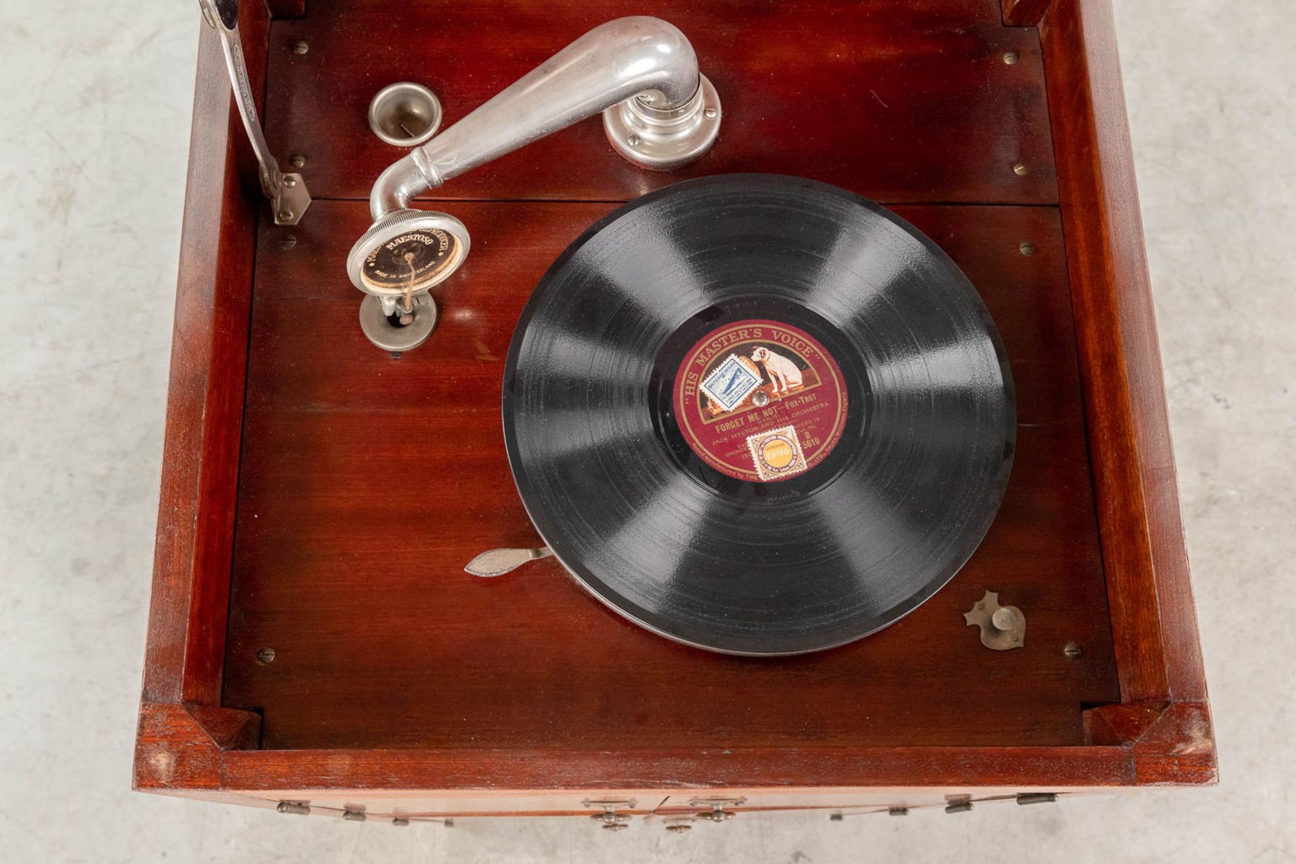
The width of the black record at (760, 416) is 9.7 in.
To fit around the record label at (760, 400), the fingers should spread 3.4 in.
